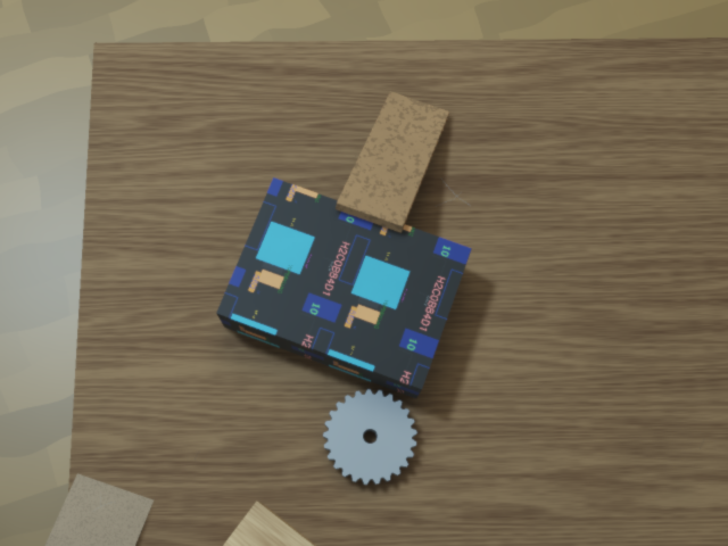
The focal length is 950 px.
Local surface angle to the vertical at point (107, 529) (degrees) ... 81
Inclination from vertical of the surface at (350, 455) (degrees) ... 90
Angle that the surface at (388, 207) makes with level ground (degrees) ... 24
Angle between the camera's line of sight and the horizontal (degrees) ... 75
